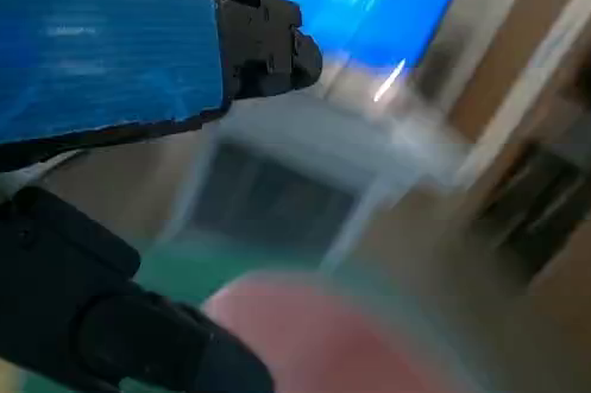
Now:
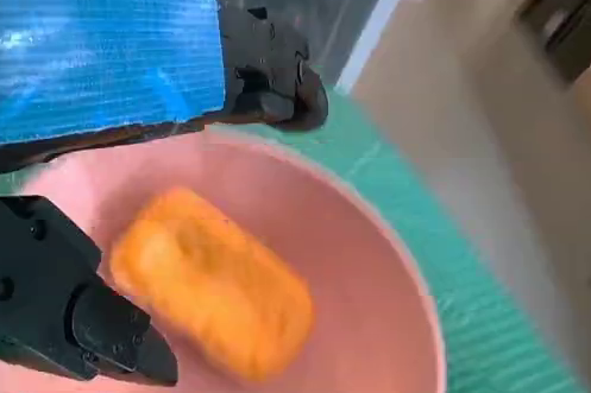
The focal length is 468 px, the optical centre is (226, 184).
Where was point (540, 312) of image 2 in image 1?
out of view
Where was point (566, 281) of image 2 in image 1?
out of view
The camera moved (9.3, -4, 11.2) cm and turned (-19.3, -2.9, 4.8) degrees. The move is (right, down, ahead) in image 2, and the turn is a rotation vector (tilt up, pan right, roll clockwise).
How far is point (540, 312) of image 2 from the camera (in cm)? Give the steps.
In image 1: out of view, so can't triangulate
Depth by eye ~ 150.2 cm
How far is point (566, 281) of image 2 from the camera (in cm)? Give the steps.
In image 1: out of view, so can't triangulate
Depth by eye ~ 163.0 cm
